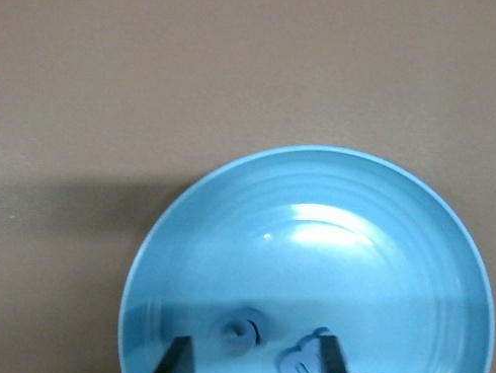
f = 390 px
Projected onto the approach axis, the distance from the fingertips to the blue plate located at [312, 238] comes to 6.0 cm.
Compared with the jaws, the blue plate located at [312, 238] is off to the right.
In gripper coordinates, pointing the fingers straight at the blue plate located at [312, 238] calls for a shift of 2.8 cm to the right and 3.7 cm up.
